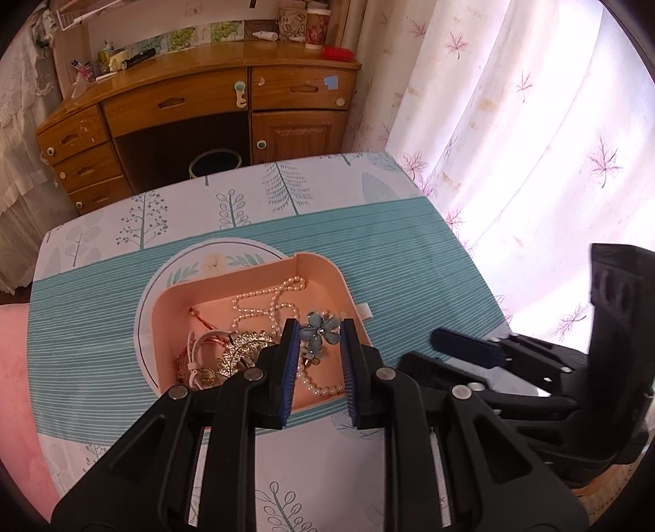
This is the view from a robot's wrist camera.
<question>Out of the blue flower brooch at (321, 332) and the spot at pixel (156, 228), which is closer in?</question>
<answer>The blue flower brooch at (321, 332)</answer>
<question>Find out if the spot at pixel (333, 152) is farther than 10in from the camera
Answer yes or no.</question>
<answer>Yes</answer>
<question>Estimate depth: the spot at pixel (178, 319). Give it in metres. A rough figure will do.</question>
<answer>Approx. 0.21m</answer>
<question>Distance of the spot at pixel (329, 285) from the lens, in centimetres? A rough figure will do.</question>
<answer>Approx. 24cm</answer>
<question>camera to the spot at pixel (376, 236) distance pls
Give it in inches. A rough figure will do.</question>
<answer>Approx. 12in</answer>
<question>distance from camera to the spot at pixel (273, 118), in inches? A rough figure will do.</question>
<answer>Approx. 29in</answer>
